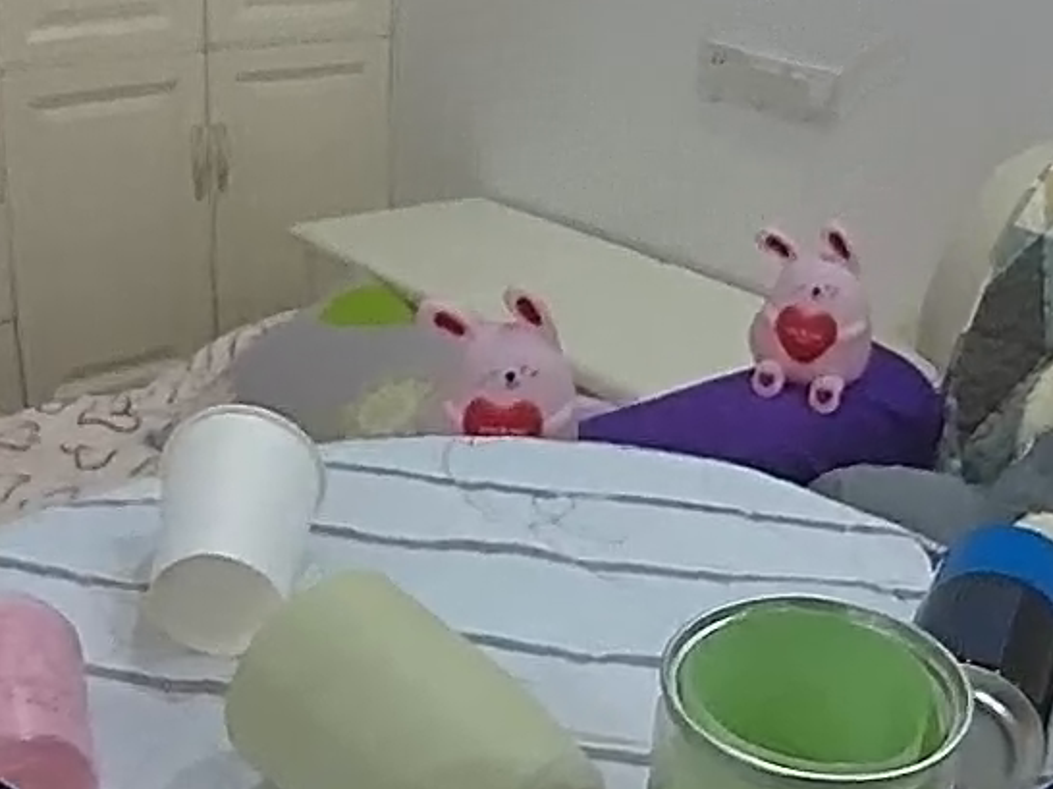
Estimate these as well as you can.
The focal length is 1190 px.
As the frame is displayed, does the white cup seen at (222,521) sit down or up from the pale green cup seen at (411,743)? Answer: up
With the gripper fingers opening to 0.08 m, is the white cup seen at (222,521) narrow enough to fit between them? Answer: yes
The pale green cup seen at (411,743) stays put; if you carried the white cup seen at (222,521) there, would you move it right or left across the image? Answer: right
